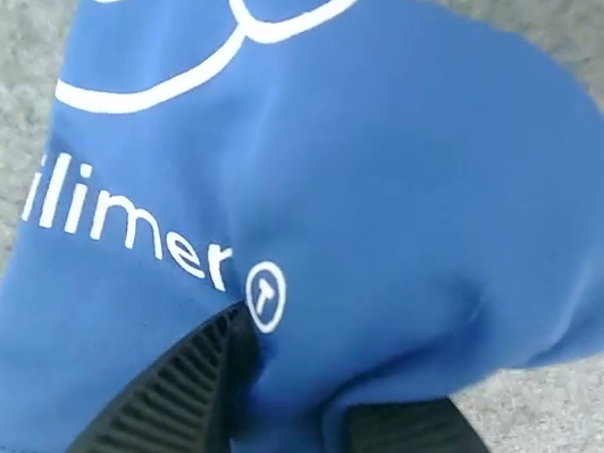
Is the spot at pixel (x=587, y=400) or is the spot at pixel (x=216, y=295) the farther one from the camera? Answer in JSON.
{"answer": "spot at pixel (x=587, y=400)"}
Is the spot at pixel (x=13, y=370) or is the spot at pixel (x=159, y=0) the farther one from the camera? Answer in JSON.
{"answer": "spot at pixel (x=13, y=370)"}
Find the distance between the spot at pixel (x=108, y=162) and the spot at pixel (x=216, y=295). Report lengths in metres. Answer in JSON.
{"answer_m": 0.044}
